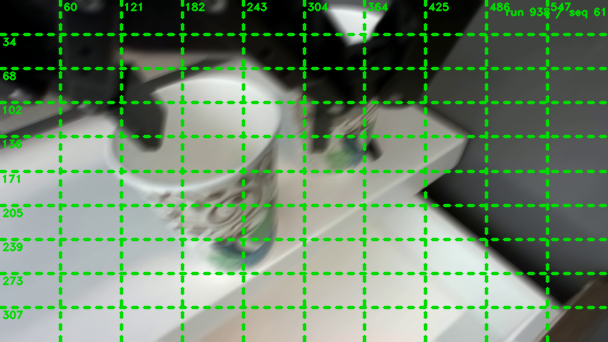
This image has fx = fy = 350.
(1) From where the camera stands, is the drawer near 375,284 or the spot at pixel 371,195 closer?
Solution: The spot at pixel 371,195.
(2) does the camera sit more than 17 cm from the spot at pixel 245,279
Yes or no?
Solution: Yes.
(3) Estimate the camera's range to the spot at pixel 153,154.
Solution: Approximately 17.2 cm.
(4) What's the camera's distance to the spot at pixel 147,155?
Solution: Approximately 17.0 cm.
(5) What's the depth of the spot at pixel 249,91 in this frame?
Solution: Approximately 19.1 cm.
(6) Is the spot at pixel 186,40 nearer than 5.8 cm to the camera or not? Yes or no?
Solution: No.
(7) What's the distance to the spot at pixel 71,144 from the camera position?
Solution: Approximately 35.2 cm.
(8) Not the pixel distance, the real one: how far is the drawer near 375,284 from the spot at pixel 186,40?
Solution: Approximately 35.9 cm.
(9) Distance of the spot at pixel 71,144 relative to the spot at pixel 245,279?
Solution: Approximately 24.2 cm.
